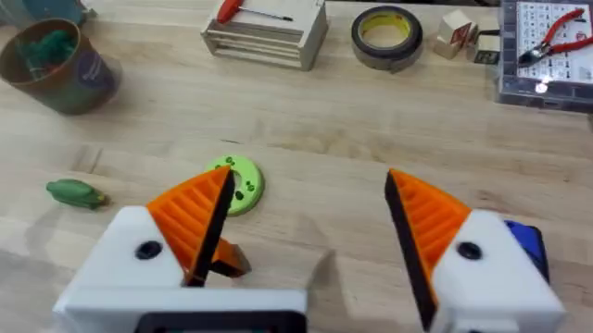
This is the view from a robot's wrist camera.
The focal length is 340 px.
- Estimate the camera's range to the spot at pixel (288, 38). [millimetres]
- 549 millimetres
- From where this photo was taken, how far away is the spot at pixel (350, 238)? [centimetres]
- 43.2 centimetres
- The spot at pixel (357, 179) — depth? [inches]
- 18.3 inches
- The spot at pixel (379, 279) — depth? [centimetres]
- 40.6 centimetres
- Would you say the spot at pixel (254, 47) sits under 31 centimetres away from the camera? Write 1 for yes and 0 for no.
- 0
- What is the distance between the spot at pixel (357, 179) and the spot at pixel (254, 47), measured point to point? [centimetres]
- 29.1 centimetres
